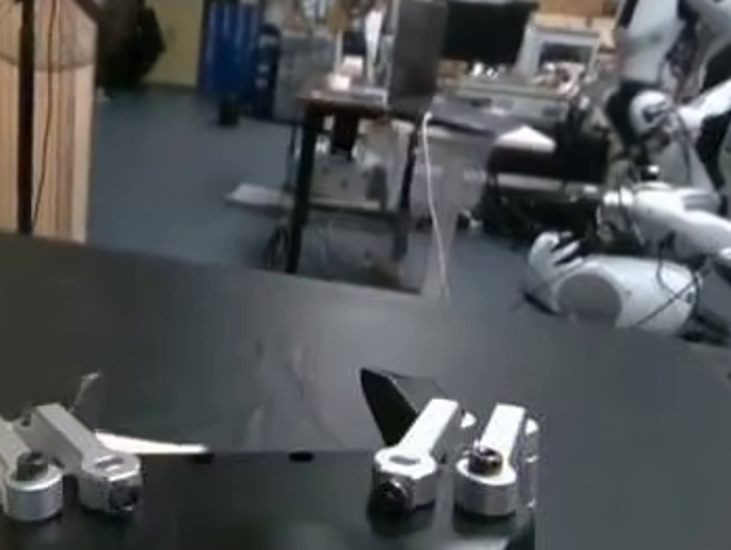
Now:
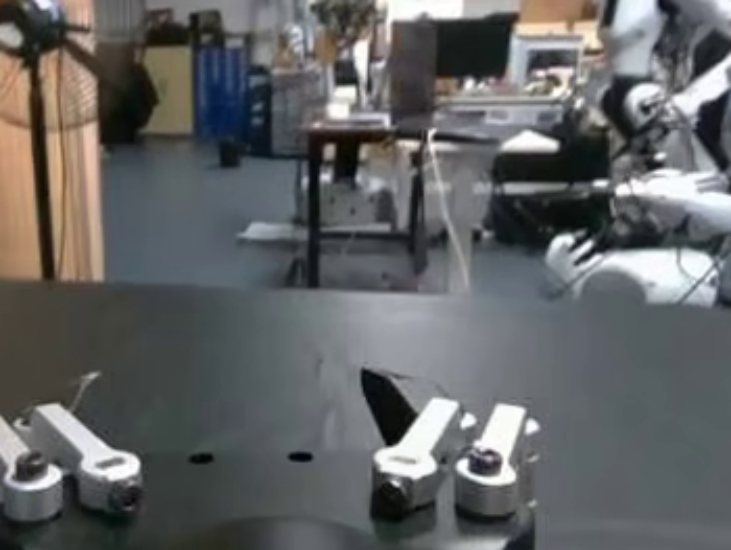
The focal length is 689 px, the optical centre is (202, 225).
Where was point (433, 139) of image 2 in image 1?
[427, 123]
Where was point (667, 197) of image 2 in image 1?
[653, 212]
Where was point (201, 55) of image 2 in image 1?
[213, 7]
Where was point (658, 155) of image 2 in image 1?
[652, 168]
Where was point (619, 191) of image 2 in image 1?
[607, 200]
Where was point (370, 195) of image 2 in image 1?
[364, 170]
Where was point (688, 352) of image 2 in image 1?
[641, 384]
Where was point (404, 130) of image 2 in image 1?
[400, 111]
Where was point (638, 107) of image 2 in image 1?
[641, 114]
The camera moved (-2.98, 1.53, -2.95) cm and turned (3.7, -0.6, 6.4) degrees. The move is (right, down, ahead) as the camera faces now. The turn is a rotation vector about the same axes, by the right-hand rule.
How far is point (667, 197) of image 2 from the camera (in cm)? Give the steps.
Same point in image 1: (653, 212)
Lens distortion: small
With the camera's turn undone = (653, 212) rotated by (-3.7, 0.6, -6.4) degrees = (661, 206)
Shift in y = 206 - 197 = 9 px, too small to triangulate
Estimated depth ~ 136.4 cm
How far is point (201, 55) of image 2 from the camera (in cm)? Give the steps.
Same point in image 1: (213, 7)
Lens distortion: small
With the camera's turn undone = (213, 7) rotated by (-3.7, 0.6, -6.4) degrees = (198, 55)
Shift in x = 198 - 201 = -3 px, too small to triangulate
Estimated depth ~ 682.5 cm
